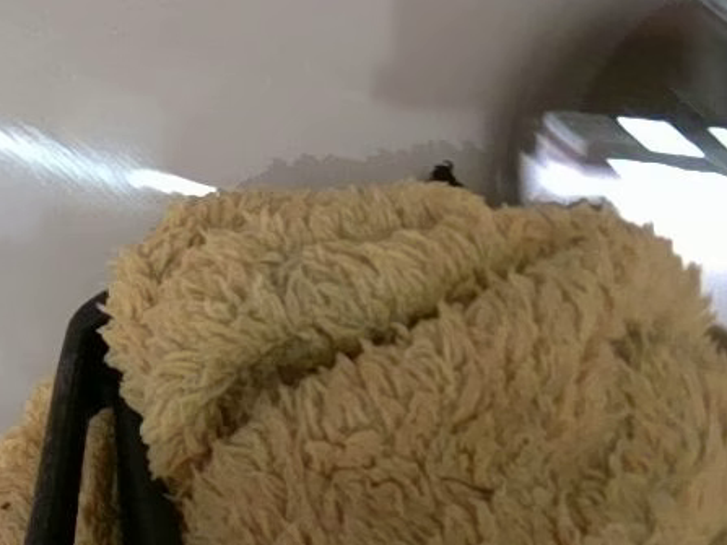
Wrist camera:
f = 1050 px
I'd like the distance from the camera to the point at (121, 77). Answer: 134 mm
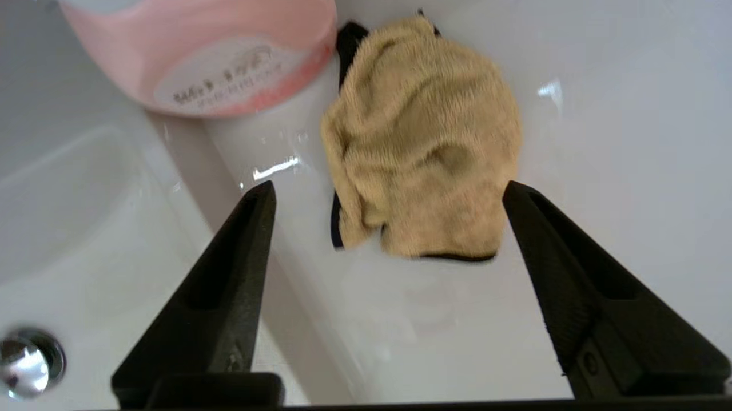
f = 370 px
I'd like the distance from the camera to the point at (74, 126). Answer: 213 mm
